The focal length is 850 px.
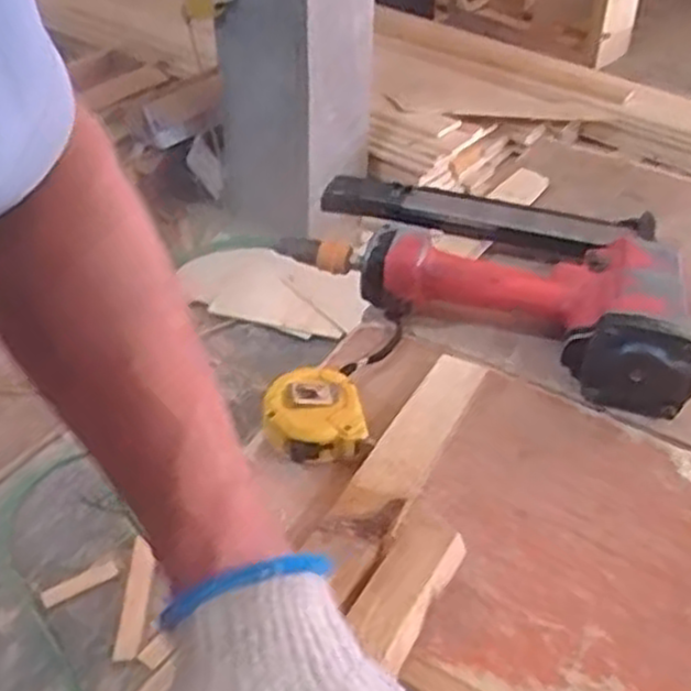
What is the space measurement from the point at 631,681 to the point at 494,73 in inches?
85.17

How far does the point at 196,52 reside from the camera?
2123 mm

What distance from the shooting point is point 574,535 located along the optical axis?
530mm

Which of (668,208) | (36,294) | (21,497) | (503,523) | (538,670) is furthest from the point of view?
(21,497)

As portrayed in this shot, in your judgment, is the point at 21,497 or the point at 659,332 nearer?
the point at 659,332

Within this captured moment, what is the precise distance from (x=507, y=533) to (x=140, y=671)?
38.46 inches

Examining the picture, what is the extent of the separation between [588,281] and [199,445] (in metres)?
0.427

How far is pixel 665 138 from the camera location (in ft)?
7.478

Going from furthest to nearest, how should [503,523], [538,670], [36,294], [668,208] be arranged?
1. [668,208]
2. [503,523]
3. [538,670]
4. [36,294]

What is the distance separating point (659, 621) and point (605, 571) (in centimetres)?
4.2

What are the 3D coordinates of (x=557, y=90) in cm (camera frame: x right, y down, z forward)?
(57.5, -69.2, 226.1)

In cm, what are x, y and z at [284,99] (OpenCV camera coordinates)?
(-14.4, -58.9, 205.0)

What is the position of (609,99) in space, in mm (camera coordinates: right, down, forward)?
(721, -673, 2266)

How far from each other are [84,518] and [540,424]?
3.690 feet

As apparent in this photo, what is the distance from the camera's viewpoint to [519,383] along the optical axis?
2.108 feet

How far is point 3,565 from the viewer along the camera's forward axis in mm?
1484

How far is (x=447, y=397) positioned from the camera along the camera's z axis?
597 mm

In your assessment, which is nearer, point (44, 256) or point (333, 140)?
point (44, 256)

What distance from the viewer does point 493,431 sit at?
601 mm

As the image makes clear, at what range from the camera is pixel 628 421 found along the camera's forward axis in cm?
60.9

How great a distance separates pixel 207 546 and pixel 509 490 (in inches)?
11.94

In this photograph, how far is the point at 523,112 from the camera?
2.210m

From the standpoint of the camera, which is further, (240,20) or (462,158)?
(462,158)
